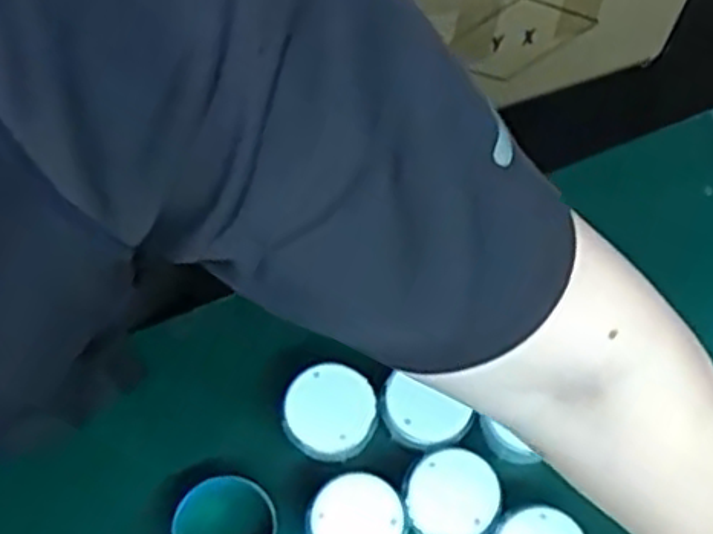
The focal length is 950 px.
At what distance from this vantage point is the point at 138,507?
679 mm

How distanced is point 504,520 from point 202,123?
0.465 m

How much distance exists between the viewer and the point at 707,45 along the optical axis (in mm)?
1217

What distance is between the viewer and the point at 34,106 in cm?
21.4

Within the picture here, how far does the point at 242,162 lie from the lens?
245mm

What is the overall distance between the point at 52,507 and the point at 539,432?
0.425 m

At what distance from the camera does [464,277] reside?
11.50 inches

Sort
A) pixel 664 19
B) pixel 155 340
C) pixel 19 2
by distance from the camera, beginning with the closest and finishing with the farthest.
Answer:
1. pixel 19 2
2. pixel 155 340
3. pixel 664 19

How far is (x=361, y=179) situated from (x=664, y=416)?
20.1 cm

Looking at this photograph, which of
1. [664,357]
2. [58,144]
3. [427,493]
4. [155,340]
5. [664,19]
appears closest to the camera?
[58,144]

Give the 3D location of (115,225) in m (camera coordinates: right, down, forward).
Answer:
(-0.061, -0.010, 0.244)

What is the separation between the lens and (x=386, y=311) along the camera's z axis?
11.95 inches

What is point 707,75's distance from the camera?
120.4 cm

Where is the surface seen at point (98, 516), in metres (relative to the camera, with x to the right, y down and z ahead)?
(-0.185, 0.179, 0.679)

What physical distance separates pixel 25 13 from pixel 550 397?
0.803 ft

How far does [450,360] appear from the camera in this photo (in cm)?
33.0

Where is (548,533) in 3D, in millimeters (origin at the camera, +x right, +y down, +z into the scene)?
(128, 178, 616)

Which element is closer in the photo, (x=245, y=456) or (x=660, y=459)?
(x=660, y=459)

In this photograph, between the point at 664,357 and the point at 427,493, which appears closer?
the point at 664,357

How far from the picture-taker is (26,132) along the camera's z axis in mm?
219

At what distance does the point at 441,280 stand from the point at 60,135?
0.123 metres

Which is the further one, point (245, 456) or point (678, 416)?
point (245, 456)

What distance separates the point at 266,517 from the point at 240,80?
1.540 feet
